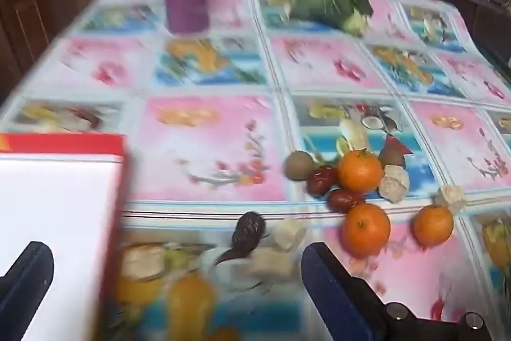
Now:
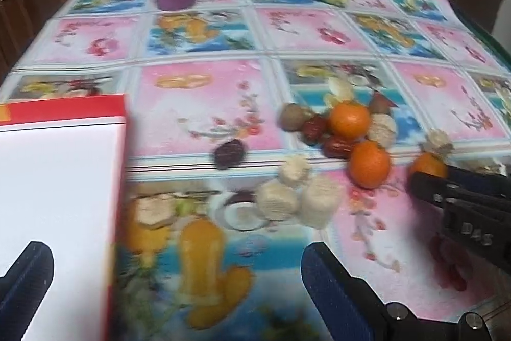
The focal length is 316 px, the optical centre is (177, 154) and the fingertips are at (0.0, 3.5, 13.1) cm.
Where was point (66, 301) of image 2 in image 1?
[51, 337]
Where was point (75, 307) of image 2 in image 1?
out of view
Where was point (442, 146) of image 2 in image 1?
[455, 202]
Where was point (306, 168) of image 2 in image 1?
[306, 227]
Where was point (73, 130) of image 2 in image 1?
[69, 165]
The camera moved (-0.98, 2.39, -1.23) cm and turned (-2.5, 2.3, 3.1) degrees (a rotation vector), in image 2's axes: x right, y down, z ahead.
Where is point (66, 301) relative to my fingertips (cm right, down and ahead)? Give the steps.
In image 1: (51, 337)
Lens distortion: too large to triangulate
Depth by eye ≈ 16.4 cm
Right of the camera ≈ -6.5 cm
Down from the camera ≈ 8.6 cm
Offset = (right, down, depth) − fingertips = (-6.5, 8.6, 16.4) − (0.0, 3.5, 13.1) = (-6.5, 5.1, 3.3) cm
If I closed now, would that point be between the fingertips? no
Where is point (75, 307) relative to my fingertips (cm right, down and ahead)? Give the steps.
In image 1: out of view, so can't triangulate
Depth by eye ≈ 16.2 cm
Right of the camera ≈ -5.9 cm
Down from the camera ≈ 8.9 cm
Offset = (right, down, depth) − fingertips = (-5.9, 8.9, 16.2) − (0.0, 3.5, 13.1) = (-5.9, 5.4, 3.1) cm
If I closed now, would that point be between the fingertips? no
